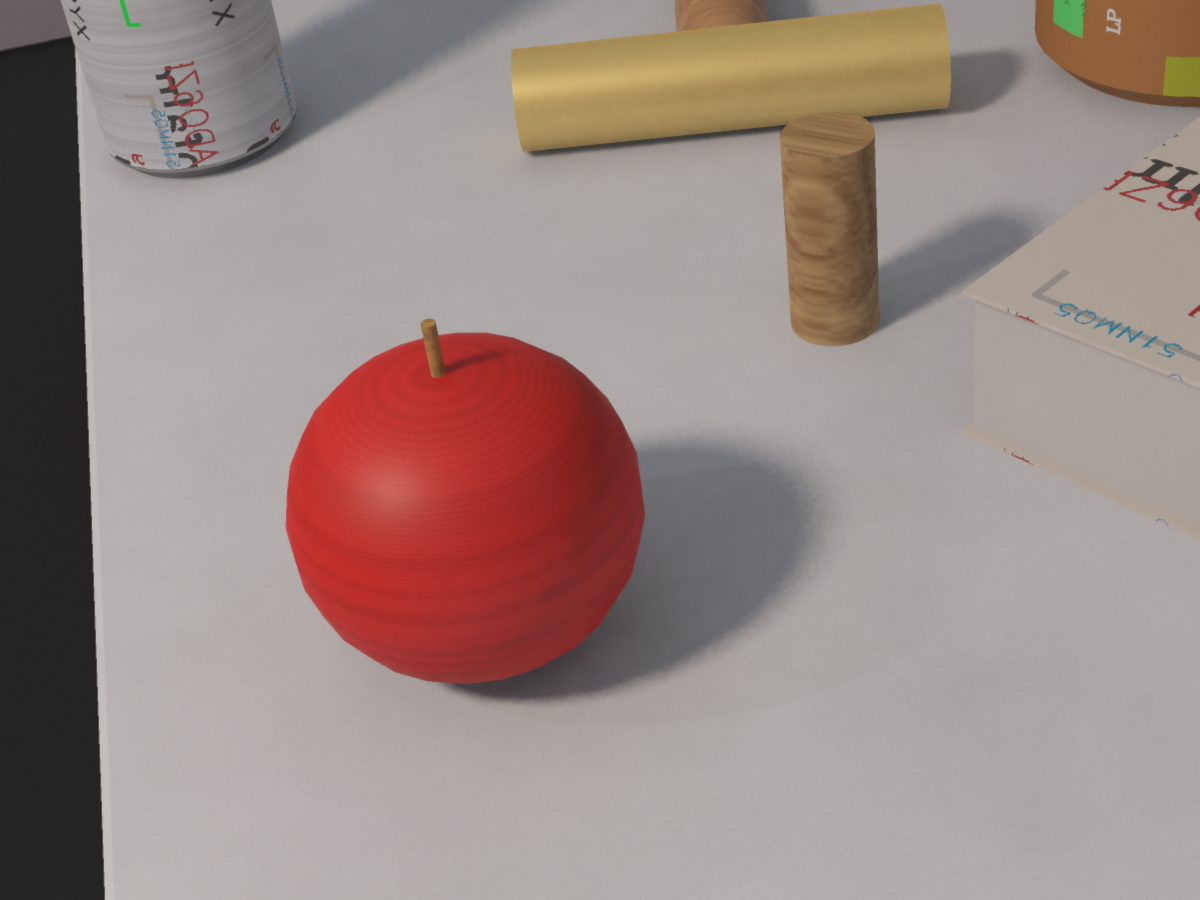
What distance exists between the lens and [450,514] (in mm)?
288

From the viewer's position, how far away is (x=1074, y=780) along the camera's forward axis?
29.2 cm

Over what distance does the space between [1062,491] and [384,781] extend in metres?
0.140

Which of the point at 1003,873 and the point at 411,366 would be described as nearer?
the point at 1003,873

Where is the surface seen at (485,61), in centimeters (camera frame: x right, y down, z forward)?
(-3.3, -11.2, 52.6)

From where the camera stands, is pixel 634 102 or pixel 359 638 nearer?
pixel 359 638

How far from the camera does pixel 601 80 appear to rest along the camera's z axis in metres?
0.460

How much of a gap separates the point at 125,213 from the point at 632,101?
0.137 metres

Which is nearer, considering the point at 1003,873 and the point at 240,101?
the point at 1003,873

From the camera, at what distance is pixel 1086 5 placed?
453 mm

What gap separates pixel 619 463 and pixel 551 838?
6.3 cm

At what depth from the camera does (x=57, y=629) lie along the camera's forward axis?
1720mm

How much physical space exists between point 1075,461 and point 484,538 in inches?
4.94

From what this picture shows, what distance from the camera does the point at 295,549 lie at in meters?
0.307

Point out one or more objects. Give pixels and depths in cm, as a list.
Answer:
- hammer (730, 74): 45.8 cm

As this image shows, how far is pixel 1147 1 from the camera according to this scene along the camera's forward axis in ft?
1.444

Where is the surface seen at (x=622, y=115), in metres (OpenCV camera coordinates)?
(0.006, -0.085, 0.463)

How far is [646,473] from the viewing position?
0.367 metres
